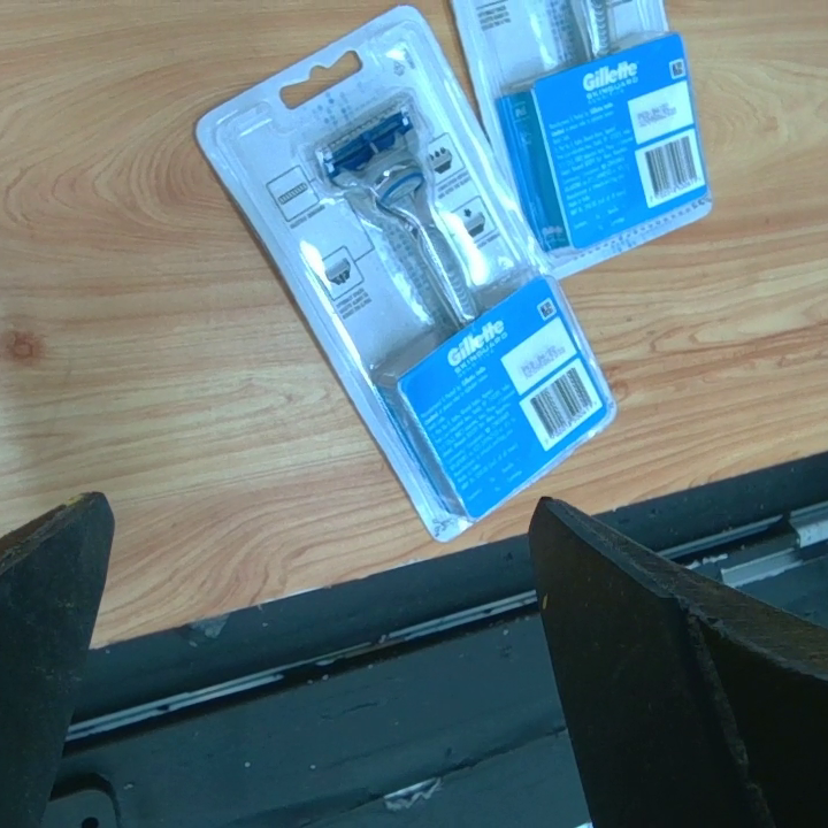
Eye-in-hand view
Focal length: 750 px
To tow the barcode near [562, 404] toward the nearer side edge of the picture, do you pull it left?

No

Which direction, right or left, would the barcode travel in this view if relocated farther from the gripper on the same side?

Right

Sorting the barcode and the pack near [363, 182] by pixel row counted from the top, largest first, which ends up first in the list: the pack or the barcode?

The barcode

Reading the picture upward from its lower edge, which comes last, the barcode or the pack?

The pack

